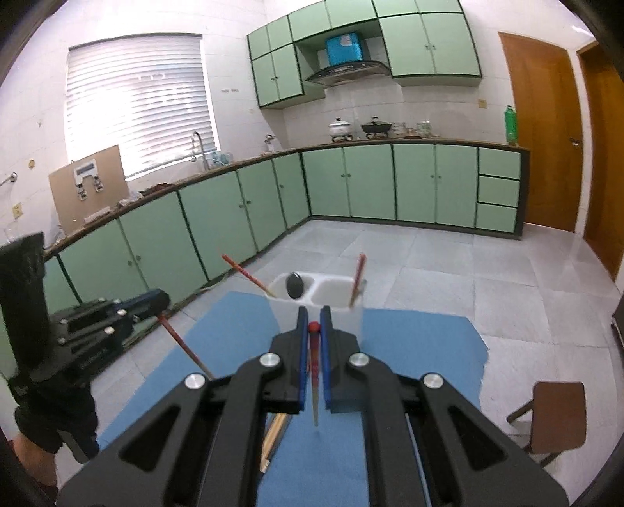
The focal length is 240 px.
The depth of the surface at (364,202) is 219.6 centimeters.
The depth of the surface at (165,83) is 140.5 centimeters.
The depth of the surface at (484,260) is 137.8 centimeters.
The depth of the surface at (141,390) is 32.8 centimeters.
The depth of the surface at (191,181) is 137.0 centimeters.
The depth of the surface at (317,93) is 219.4 centimeters.
